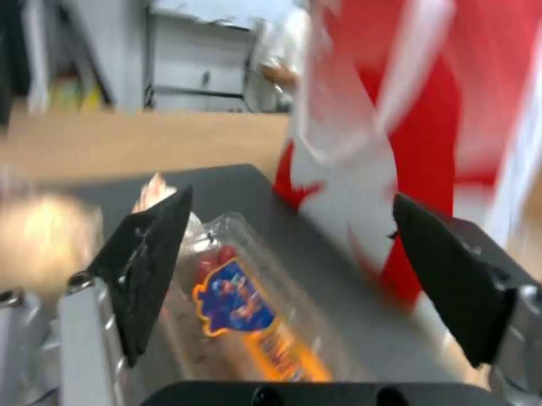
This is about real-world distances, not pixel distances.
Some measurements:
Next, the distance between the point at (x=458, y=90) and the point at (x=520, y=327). Roughly 20.4 cm.
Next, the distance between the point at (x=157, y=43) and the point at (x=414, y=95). Roughly 283.3 cm.
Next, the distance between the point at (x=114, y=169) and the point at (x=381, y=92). Roughly 40.8 cm.
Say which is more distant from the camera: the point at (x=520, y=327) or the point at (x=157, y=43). The point at (x=157, y=43).
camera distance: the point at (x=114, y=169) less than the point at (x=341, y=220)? Nope.
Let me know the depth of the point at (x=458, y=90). Roughly 22.6 cm.
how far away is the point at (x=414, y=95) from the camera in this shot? Roughly 23.8 cm.
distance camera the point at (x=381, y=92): Roughly 25.0 cm.
